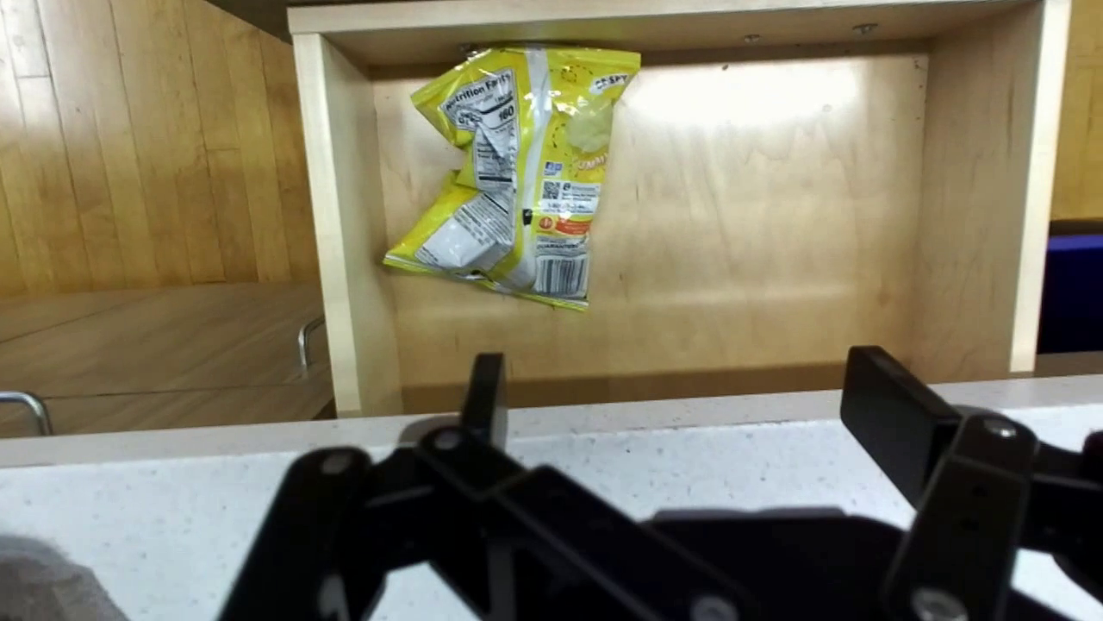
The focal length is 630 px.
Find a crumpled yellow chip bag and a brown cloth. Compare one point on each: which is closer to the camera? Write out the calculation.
Crumpled yellow chip bag: at (535, 181), depth ≈ 34.7 cm
Brown cloth: at (52, 592), depth ≈ 26.6 cm
Comparison: 26.6 < 34.7
Closer to the camera: brown cloth
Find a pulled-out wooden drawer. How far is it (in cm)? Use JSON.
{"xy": [758, 233], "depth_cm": 39.9}
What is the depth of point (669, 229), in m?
0.399
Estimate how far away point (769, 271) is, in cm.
40.4
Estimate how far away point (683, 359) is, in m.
0.413
